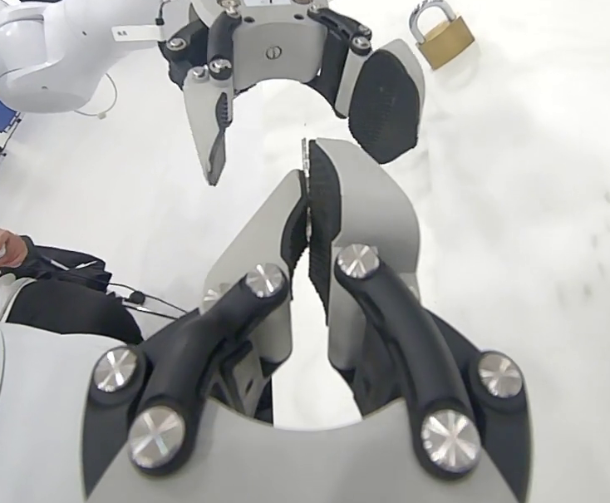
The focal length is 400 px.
Is the spot at pixel x=435, y=485 located more distant from the camera compared to the spot at pixel x=486, y=313? Write 1 for yes and 0 for no.
Answer: 0
So which is further, the spot at pixel x=464, y=120 or the spot at pixel x=205, y=61? Answer in a sentence.
Answer: The spot at pixel x=464, y=120 is the farther one.
Between the brass padlock at x=441, y=36 and the spot at pixel x=2, y=386, how far is it in mm? Answer in a sentence.
Answer: It's about 465 mm.
Distance of the brass padlock at x=441, y=36 from the lens in mm? Answer in a sentence.
Answer: I'd say 314 mm.
How far away does the spot at pixel x=280, y=56 sit from the point where this was shot in mm? Answer in a sentence.
Answer: The spot at pixel x=280, y=56 sits about 192 mm away.
Identify the one closer to the camera: the spot at pixel x=166, y=239 or the spot at pixel x=2, y=386. Answer in a sentence.
Answer: The spot at pixel x=2, y=386 sits closer.
Now find how far the spot at pixel x=486, y=313 is from the spot at pixel x=464, y=120. Report lengths in mm. Tell me briefly.
Answer: ~149 mm
